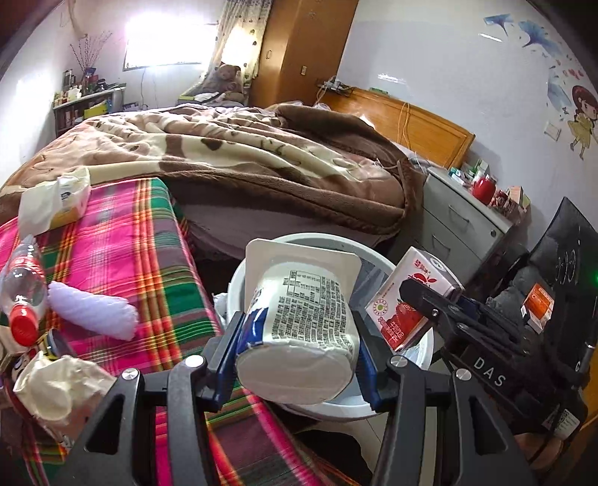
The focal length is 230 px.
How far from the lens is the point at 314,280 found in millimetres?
115

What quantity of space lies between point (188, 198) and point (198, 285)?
0.289 metres

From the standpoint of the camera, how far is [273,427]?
14.1 centimetres

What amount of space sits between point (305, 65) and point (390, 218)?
175.2cm

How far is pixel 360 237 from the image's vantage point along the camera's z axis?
27.38 inches

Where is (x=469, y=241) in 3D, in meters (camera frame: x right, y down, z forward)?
(0.639, -0.061, 0.668)

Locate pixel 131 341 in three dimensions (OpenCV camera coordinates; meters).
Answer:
(-0.145, 0.073, 0.156)

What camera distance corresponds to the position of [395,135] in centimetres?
120.7

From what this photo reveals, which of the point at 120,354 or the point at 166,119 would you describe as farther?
the point at 166,119

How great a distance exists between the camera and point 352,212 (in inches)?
24.59

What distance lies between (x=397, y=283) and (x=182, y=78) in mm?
2747

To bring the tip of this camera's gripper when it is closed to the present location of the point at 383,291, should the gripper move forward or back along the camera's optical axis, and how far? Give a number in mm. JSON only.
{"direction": "forward", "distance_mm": 52}

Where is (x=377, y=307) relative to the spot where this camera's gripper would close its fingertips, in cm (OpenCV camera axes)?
(7.0, 0.7, 5.5)

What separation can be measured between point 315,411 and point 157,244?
0.807 ft

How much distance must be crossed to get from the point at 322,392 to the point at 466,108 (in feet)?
5.035

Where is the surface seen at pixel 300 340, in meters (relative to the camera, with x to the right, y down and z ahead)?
(0.002, 0.030, 0.080)

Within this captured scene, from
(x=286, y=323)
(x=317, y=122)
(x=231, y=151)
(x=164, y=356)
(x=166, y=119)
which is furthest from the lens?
(x=317, y=122)

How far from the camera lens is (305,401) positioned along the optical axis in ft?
0.290

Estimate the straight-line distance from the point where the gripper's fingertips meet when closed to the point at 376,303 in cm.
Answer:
8.9

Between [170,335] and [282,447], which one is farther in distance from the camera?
[170,335]

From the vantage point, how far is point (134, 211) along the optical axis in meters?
0.276

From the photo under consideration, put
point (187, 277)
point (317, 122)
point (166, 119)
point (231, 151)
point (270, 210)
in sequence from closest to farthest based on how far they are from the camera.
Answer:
point (187, 277) → point (270, 210) → point (231, 151) → point (166, 119) → point (317, 122)

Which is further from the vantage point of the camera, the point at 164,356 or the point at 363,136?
the point at 363,136

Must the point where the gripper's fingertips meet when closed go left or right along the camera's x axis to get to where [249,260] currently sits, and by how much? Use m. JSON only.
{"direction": "left", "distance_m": 0.026}

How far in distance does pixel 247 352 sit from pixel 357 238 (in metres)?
0.658

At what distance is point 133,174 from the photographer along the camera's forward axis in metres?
0.431

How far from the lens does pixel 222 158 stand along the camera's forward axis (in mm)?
597
